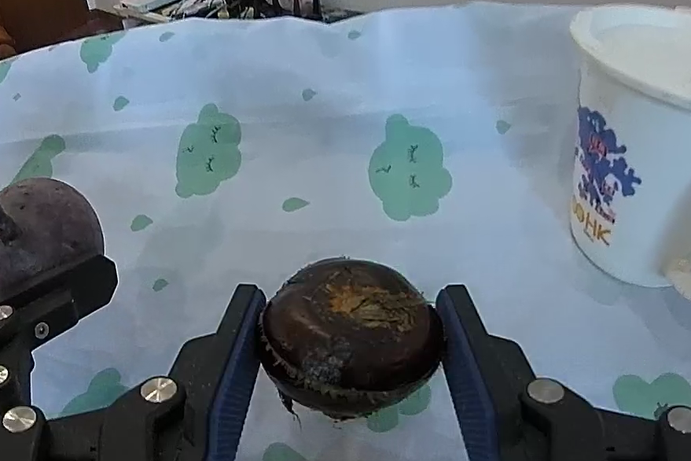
Input: Which appears later when sweeping across the photo from left to right, the white mug or the flatter dark brown fruit at (351, 339)?
Output: the white mug
Input: To push the white mug toward the flatter dark brown fruit at (351, 339), should I put my hand on the left or right side of the white mug, as seen from the camera?
Output: right
